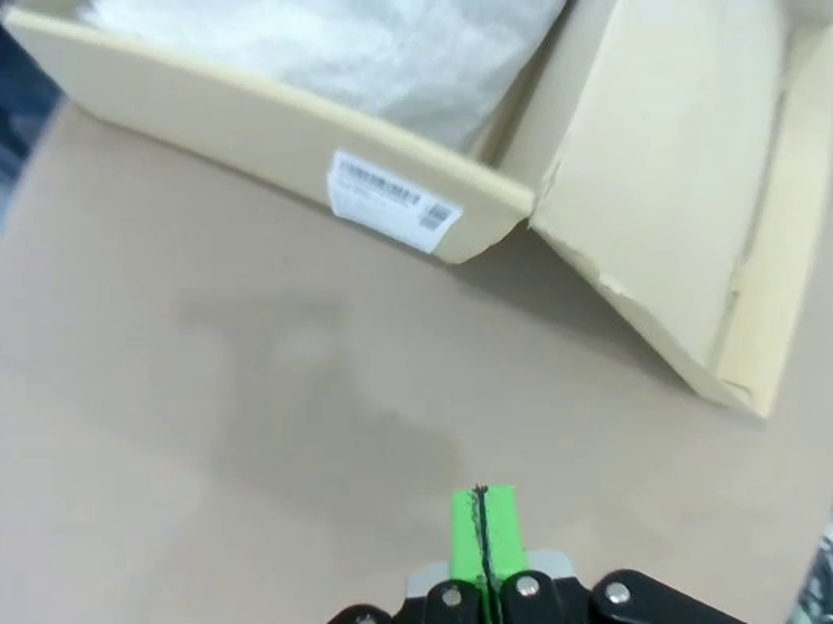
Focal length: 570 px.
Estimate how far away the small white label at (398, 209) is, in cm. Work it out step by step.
Physical span ≈ 5.1 cm
Endpoints: (327, 177), (446, 231)
Span in the image = √((446 − 327)² + (231 − 177)²) = 131 px
Distance = focal length × physical span / span in the image = 570 × 5.1 / 131 = 22.2 cm
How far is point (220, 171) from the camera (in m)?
0.267
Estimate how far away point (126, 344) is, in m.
0.266
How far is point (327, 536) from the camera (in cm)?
28.9
